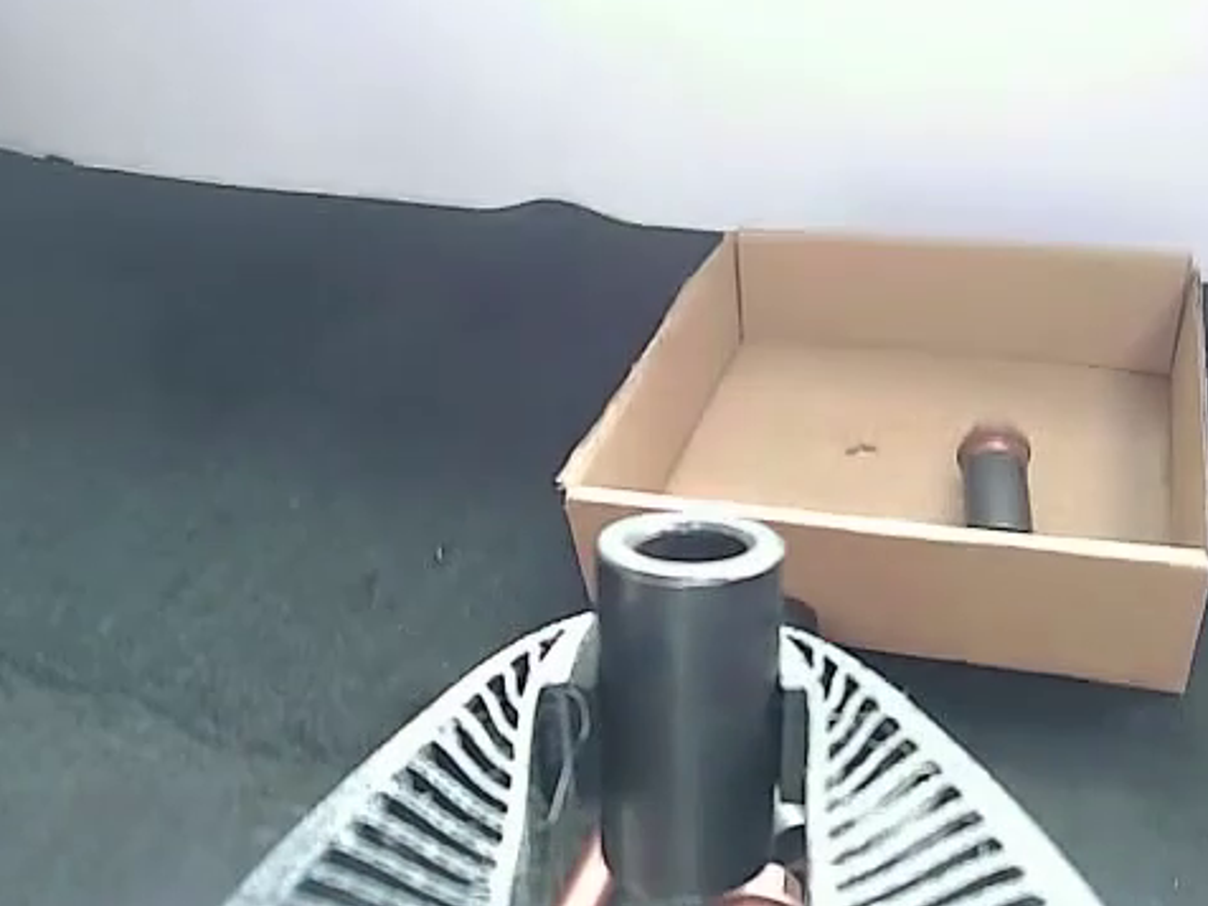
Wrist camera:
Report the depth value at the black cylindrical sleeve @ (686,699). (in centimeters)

It's about 11.1 centimeters away.

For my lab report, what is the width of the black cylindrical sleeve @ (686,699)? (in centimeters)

1.8 centimeters

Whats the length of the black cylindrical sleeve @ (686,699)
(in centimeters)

close to 3.9 centimeters

